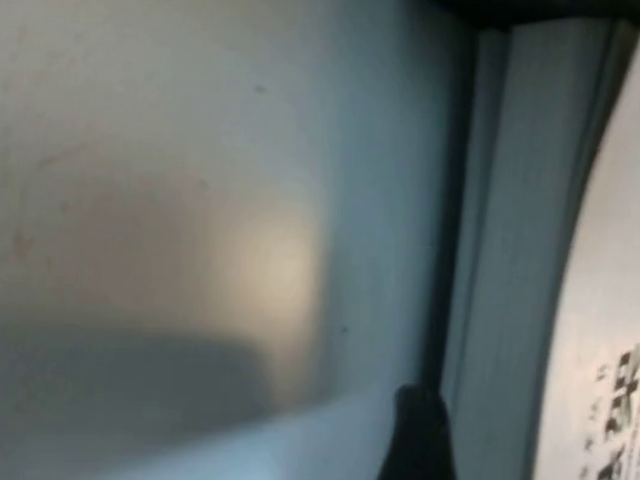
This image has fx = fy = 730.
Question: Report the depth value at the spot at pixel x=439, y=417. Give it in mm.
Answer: 98 mm

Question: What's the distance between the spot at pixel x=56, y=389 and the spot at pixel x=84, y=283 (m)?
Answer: 0.015 m

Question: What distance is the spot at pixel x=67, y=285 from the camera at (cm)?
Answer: 10.3 cm

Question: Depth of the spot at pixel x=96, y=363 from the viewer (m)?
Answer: 0.108 m

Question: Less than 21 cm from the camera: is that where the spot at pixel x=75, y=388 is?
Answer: yes

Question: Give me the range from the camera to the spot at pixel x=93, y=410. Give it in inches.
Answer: 4.3 in

